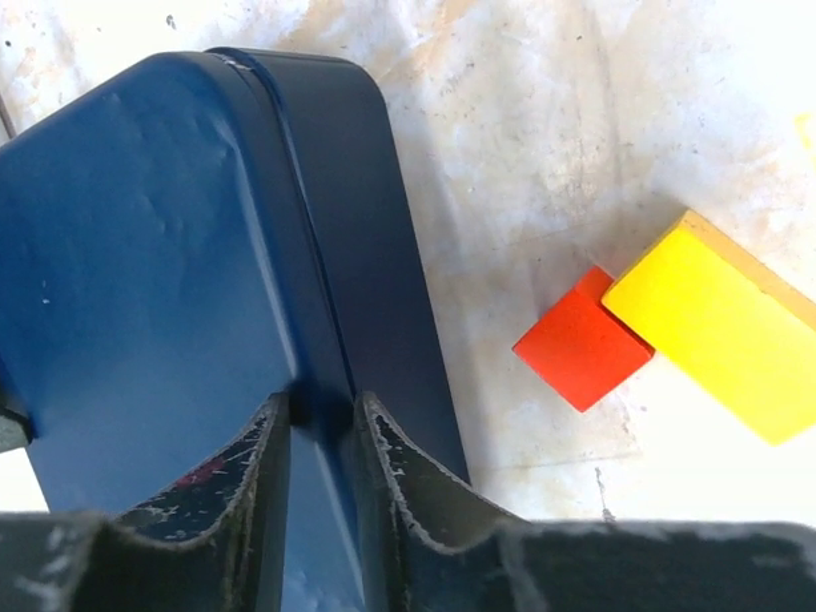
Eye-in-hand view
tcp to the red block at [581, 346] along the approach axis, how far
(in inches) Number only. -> 0.4
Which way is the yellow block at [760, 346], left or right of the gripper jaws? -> right
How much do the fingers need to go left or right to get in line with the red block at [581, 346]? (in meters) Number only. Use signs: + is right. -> 0.066
